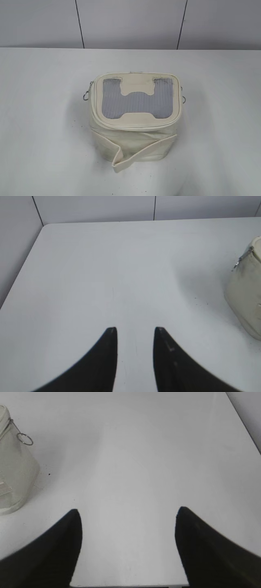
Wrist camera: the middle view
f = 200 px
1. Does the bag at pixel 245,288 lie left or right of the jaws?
right
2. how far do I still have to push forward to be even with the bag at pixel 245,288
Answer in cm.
25.2
